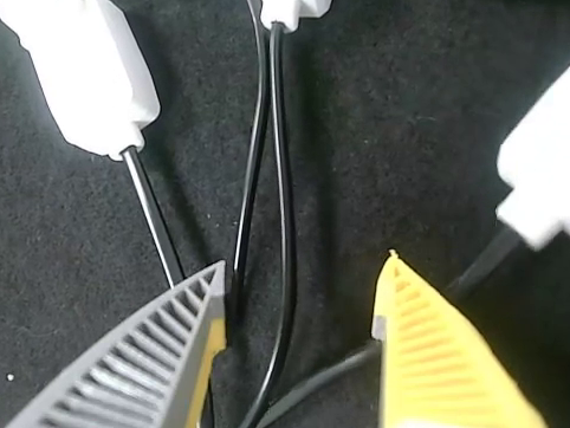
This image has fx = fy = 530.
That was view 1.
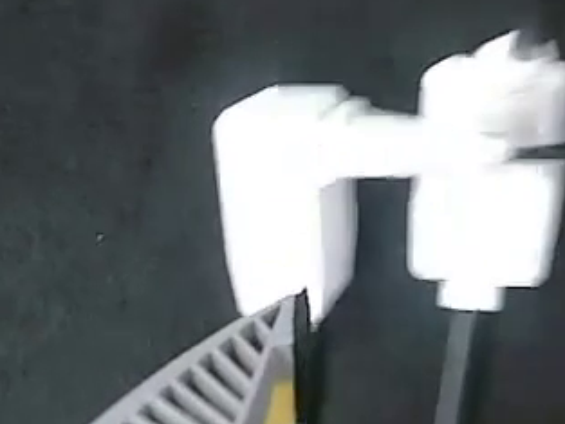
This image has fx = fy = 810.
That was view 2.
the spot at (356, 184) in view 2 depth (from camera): 20 cm
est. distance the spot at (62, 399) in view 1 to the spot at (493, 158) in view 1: 11 cm
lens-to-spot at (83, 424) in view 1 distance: 8 cm
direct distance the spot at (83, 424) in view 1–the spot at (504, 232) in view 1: 10 cm
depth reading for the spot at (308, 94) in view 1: 16 cm
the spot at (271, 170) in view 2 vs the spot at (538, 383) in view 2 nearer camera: The spot at (271, 170) in view 2
